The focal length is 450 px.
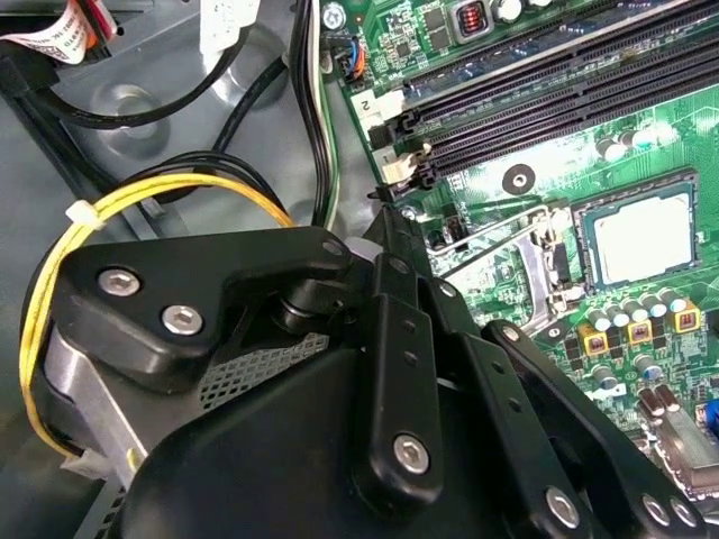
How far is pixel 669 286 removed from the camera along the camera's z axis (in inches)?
7.22

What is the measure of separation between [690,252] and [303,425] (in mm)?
173

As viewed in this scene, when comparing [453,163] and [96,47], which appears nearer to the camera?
[96,47]

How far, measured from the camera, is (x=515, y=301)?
0.191 m

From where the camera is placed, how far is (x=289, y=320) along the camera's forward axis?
11.0cm

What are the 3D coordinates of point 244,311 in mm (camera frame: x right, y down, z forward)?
(-26, 10, 101)

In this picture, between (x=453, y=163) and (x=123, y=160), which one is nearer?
(x=453, y=163)

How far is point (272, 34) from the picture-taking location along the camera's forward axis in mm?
153

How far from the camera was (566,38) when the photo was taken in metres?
0.119

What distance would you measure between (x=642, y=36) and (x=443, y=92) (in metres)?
0.069

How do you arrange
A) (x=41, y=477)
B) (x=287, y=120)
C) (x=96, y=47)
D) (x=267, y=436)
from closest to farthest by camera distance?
(x=267, y=436)
(x=96, y=47)
(x=41, y=477)
(x=287, y=120)

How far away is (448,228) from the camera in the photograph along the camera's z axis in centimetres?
17.2

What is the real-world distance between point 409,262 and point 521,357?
0.130ft

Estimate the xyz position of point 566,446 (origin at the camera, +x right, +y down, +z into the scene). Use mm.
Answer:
(45, 39, 96)

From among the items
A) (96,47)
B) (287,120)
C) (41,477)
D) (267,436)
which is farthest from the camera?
(287,120)

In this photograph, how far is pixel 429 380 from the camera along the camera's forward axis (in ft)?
0.261

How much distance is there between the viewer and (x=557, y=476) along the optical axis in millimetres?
72

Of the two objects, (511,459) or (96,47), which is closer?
(511,459)

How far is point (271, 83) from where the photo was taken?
0.161 meters

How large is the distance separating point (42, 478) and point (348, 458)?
11.5 centimetres

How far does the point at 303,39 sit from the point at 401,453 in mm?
123

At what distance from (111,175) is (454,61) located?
0.464 ft

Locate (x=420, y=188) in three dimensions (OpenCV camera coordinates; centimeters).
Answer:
(2.2, -2.7, 15.5)
